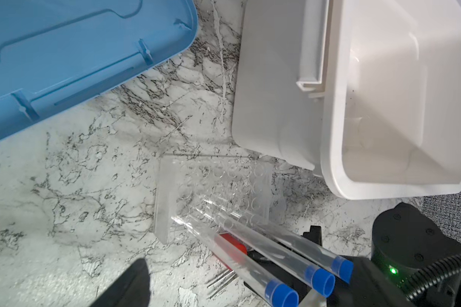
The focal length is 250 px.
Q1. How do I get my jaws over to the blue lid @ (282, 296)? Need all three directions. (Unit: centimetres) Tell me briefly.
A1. The fingertips need to go 2.3cm right, 7.5cm down and 3.9cm forward.

